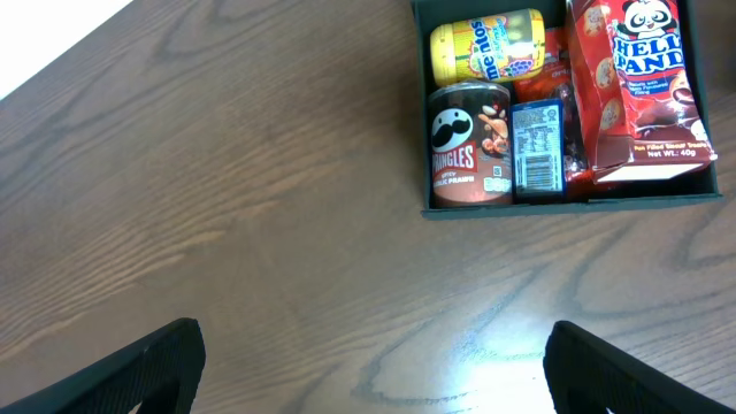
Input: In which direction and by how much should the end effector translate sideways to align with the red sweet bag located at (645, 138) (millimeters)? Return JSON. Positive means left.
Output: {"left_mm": -175}
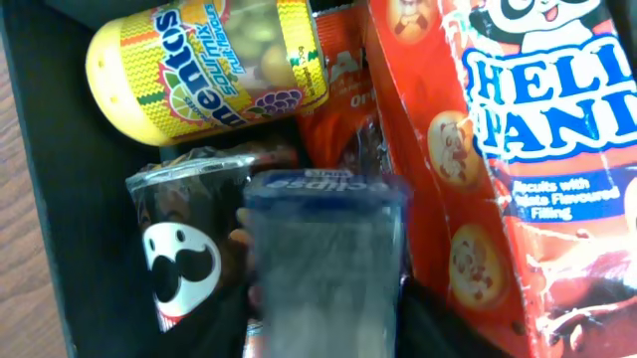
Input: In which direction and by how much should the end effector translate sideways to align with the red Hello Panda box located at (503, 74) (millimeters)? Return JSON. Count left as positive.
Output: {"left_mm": -43}
